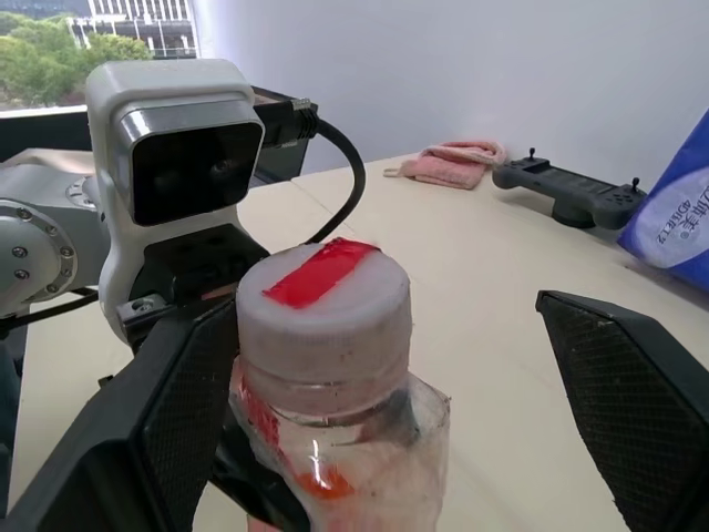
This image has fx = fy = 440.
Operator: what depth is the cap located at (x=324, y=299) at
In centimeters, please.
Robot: 9.0
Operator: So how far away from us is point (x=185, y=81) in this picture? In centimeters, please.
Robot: 13.0
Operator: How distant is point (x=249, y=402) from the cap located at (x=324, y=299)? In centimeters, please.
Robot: 3.2
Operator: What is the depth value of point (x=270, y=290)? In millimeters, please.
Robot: 93
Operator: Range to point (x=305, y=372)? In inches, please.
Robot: 3.5
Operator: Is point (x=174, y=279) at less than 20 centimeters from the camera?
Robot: yes
